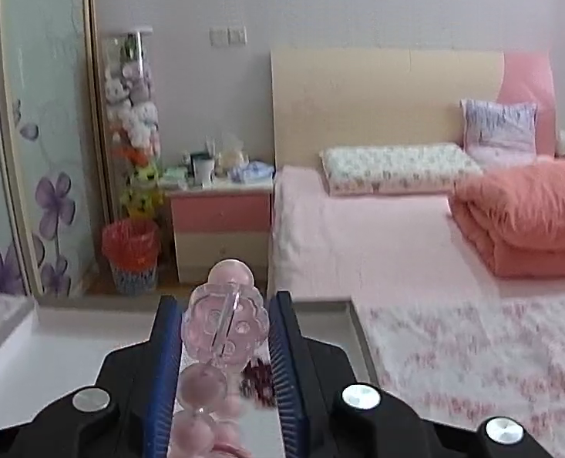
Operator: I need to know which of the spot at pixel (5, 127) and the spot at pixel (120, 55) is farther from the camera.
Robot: the spot at pixel (120, 55)
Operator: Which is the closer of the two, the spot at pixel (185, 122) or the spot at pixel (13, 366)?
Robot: the spot at pixel (13, 366)
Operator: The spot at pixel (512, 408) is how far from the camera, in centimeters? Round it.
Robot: 32 centimetres
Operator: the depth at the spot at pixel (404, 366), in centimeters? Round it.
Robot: 39 centimetres
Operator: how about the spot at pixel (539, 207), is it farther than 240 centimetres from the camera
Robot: no
